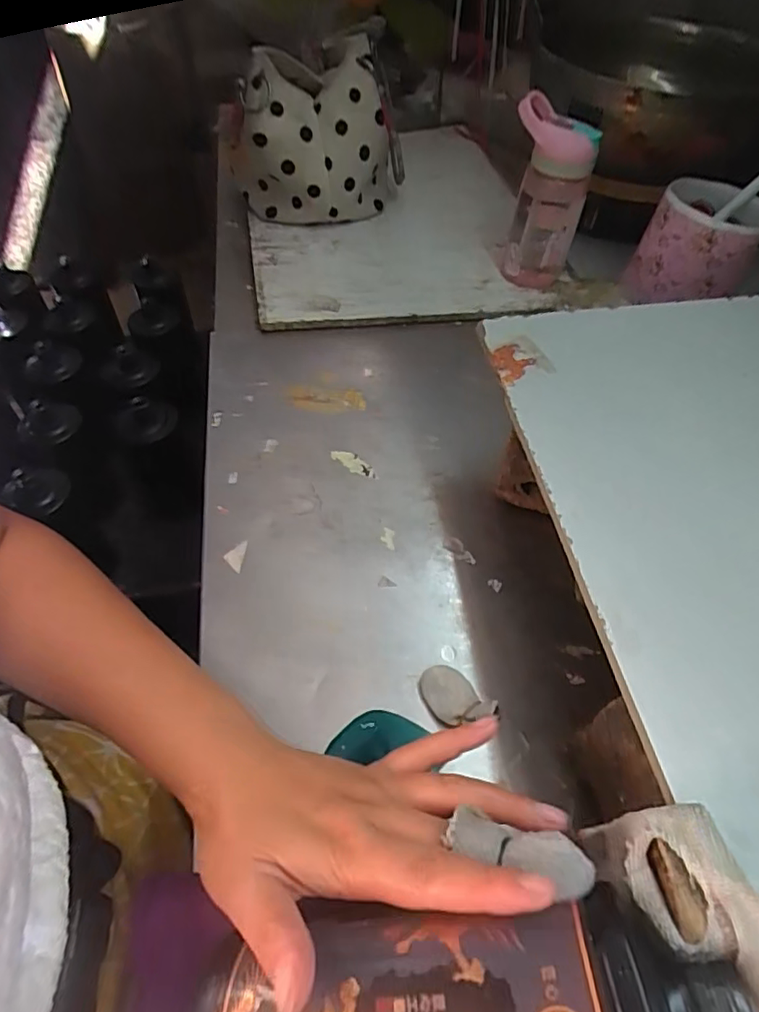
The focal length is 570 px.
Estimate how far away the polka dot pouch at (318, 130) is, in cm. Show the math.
Opposite edges: (354, 35), (354, 222)
True size ≈ 21.9 cm
Apparent size = 222 - 35 = 187 px
Distance from the camera = focal length × true size / apparent size = 570 × 21.9 / 187 = 66.8 cm
